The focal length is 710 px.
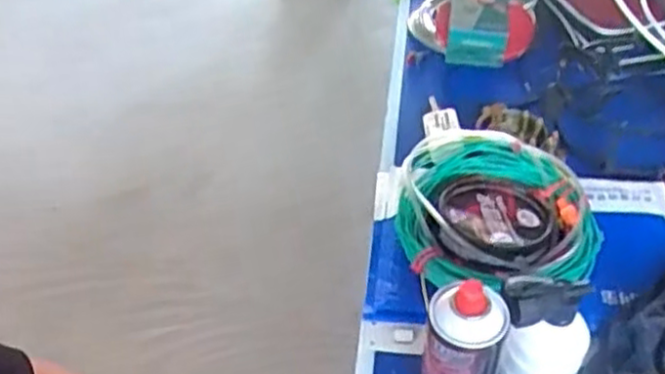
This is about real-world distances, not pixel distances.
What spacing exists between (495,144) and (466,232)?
141 mm

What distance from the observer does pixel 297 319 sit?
1677 millimetres

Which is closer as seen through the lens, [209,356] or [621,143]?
[621,143]

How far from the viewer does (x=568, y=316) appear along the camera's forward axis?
61.7cm

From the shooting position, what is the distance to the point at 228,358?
165.1 cm

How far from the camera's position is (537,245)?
77.0 cm

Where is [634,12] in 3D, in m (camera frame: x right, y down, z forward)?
(0.416, -0.241, 1.020)

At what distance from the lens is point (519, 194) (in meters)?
0.830

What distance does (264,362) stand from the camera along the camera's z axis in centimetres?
164.1

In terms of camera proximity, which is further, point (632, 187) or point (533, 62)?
point (533, 62)

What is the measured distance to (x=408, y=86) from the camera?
1.102 m

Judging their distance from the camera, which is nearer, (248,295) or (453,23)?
(453,23)

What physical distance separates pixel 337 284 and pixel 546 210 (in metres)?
0.943

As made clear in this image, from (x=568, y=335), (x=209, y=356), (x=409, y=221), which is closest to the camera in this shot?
(x=568, y=335)

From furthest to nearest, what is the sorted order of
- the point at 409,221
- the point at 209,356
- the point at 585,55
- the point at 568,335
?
the point at 209,356 > the point at 585,55 > the point at 409,221 > the point at 568,335

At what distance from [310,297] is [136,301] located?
0.441 m

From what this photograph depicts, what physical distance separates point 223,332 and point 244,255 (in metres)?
0.260

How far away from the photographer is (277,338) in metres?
1.665

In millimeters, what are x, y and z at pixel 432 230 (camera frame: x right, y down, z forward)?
(110, 49, 798)

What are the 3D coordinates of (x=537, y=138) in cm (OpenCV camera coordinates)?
(26.7, -6.3, 95.3)

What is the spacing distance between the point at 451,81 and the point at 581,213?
367 millimetres

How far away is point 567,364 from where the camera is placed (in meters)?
0.663

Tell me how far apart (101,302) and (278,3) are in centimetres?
123.2
